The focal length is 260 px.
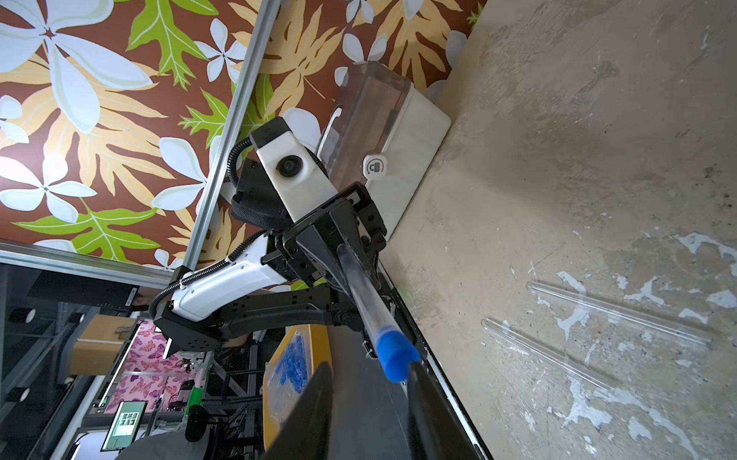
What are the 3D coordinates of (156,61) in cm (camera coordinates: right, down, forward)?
(-40.0, -29.7, 49.0)

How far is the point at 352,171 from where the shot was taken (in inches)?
21.03

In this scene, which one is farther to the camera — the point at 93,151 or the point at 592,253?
the point at 93,151

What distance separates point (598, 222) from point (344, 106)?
1.484 feet

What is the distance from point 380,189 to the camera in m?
0.56

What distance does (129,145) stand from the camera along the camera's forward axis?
53.2 centimetres

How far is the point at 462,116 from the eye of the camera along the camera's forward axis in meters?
0.55

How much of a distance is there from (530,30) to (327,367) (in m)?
0.61

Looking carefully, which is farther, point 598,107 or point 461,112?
point 461,112

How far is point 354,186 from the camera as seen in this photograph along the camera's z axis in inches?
10.23

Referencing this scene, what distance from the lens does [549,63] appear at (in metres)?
0.41

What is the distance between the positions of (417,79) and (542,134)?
0.39 meters

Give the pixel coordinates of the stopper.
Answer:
(395, 356)

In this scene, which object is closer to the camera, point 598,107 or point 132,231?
point 598,107

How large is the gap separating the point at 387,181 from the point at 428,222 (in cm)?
12.1

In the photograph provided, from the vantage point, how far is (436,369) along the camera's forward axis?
434mm

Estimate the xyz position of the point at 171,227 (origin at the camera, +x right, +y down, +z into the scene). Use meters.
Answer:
(-0.475, -0.004, 0.627)

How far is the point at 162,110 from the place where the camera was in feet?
1.73
